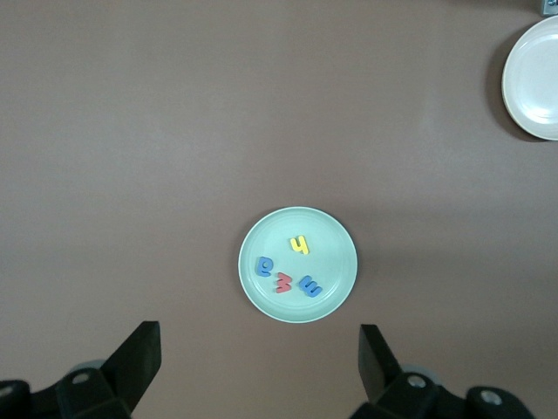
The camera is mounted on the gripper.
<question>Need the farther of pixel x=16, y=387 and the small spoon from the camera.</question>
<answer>Not visible</answer>
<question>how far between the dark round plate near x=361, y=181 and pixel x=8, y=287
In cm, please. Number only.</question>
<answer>Dark round plate not visible</answer>
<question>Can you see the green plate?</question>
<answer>Yes</answer>
